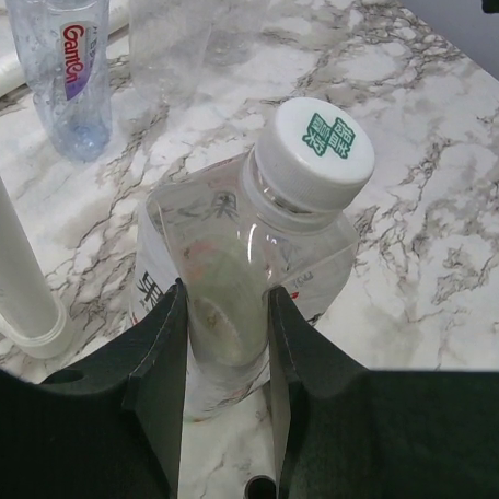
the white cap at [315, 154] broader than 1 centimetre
Yes.
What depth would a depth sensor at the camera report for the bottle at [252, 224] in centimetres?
Its depth is about 13.1 centimetres.
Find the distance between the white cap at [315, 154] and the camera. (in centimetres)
10.2 centimetres or so.
